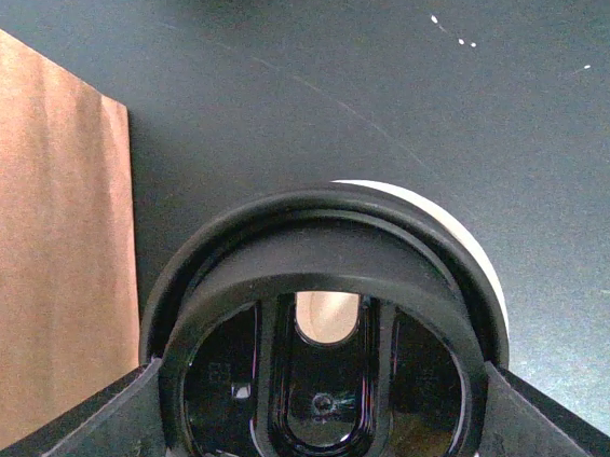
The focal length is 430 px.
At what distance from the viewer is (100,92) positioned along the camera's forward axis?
0.282 metres

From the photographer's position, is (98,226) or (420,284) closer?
(420,284)

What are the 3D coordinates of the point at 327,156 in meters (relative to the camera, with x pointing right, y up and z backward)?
(0.013, 0.041, -0.244)

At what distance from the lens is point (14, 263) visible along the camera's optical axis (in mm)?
177

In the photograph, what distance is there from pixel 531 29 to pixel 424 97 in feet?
0.224

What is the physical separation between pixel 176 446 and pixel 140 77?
25.0 centimetres

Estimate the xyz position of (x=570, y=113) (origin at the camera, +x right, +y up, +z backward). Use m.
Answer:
(0.141, 0.061, -0.220)

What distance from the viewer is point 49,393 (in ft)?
0.606

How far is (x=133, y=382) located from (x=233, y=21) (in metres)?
0.249

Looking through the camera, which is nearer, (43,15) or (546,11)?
(546,11)

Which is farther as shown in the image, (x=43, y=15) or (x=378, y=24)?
(x=43, y=15)

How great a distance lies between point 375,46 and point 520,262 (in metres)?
0.146

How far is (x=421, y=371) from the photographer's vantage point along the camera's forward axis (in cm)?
8.4

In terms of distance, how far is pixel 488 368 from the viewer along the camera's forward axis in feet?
0.277

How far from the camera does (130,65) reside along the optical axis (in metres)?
0.280

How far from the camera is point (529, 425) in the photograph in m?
0.065

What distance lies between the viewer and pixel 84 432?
62 millimetres
